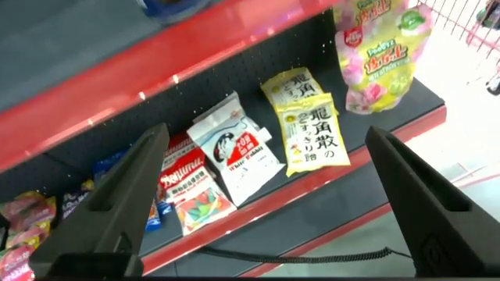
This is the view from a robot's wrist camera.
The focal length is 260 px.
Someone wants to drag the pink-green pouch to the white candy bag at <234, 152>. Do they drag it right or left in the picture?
left
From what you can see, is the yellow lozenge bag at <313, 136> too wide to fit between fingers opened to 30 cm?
no
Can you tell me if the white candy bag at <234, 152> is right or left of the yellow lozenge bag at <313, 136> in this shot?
left
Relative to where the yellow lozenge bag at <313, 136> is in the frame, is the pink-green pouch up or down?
up
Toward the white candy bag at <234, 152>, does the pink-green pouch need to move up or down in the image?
down
